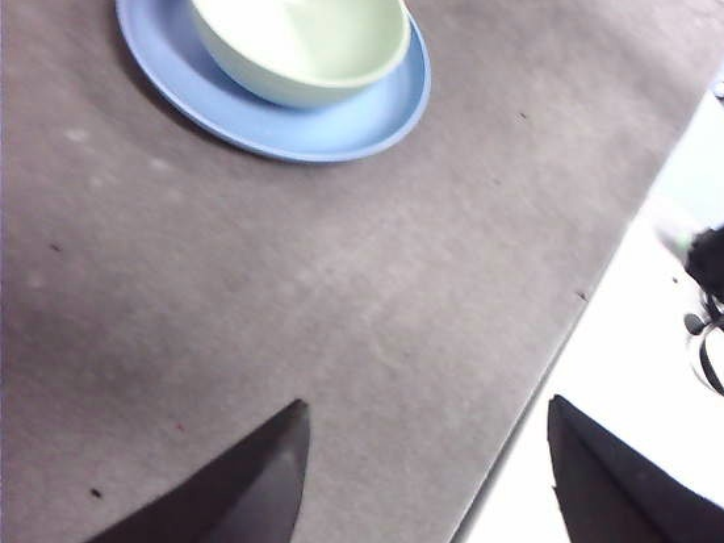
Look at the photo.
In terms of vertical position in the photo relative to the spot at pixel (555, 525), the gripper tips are further up.
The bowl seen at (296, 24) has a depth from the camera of 42.3 centimetres.
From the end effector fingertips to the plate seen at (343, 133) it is 30.7 centimetres.
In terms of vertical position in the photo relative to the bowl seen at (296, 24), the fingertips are further down.
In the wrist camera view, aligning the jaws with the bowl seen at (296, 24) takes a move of 9.6 centimetres to the left and 8.7 centimetres up.
